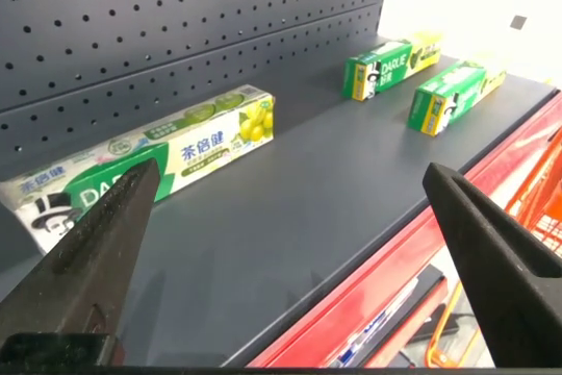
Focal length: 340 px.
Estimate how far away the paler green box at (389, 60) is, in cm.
44.3
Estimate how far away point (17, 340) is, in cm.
6.2
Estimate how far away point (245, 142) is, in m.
0.332
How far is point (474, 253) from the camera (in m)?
0.096
